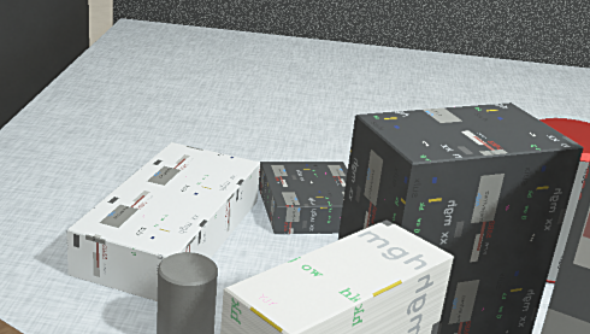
### I'm checking: point 371,310 further than 74 cm from the camera?
no

### Guess how far the cylinder near 186,304 is from the lens.
approx. 51.0 cm

### Let me know the depth of the box near 491,232.
approx. 42.8 cm

### i need the depth for point 113,205
approx. 61.8 cm

### Please give distance of the cylinder near 186,304 from the box near 491,232.
approx. 19.2 cm

### Of point 384,214 and point 129,160, which sits deeper in the scene?
point 129,160

